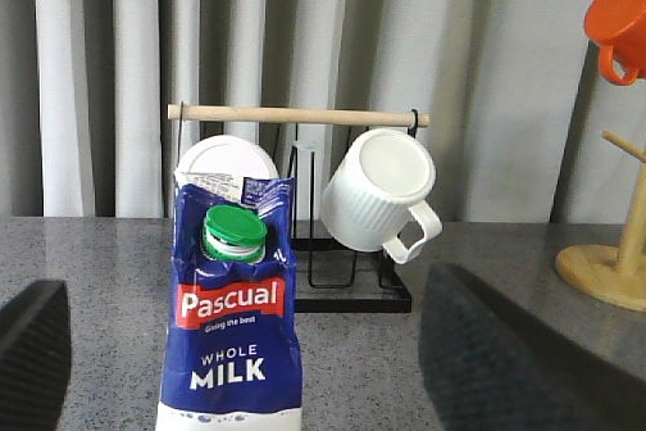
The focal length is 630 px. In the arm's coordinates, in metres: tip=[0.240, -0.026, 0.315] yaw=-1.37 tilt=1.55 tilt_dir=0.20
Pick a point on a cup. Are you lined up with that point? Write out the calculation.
Cup: pixel (382, 181)
Where the gripper would land if it went straight down: below the image
Offset right in the image ≈ 0.122 m
Offset up in the image ≈ 0.388 m
Image right, in the arm's axes = (cos(yaw), sin(yaw)) = (cos(-1.37), sin(-1.37)) = (0.199, -0.980)
Image up, in the arm's axes = (-sin(yaw), cos(yaw)) = (0.980, 0.199)
Move = offset right · image right + offset up · image up = 0.122 · (0.199, -0.980) + 0.388 · (0.980, 0.199) = (0.405, -0.042) m
Goal = tip + move = (0.240, -0.026) + (0.405, -0.042) = (0.645, -0.068) m
Distance to move = √(0.405² + (-0.042)²) = 0.407 m
Lined up (within 0.02 m)? 0.407 ≥ 0.02, so no
